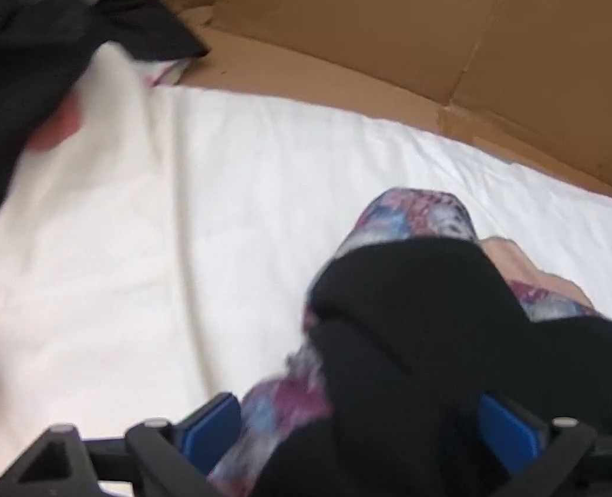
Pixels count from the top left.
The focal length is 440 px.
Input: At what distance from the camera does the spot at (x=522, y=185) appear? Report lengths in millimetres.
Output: The camera is 354 millimetres from the spot at (x=522, y=185).
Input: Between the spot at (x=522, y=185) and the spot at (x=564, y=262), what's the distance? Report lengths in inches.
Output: Approximately 3.3 inches.
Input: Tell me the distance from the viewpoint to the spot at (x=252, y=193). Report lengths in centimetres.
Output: That's 27.1 centimetres.
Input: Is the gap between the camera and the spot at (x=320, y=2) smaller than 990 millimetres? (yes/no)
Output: yes
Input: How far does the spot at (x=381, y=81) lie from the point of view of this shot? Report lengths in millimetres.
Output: The depth is 441 millimetres.
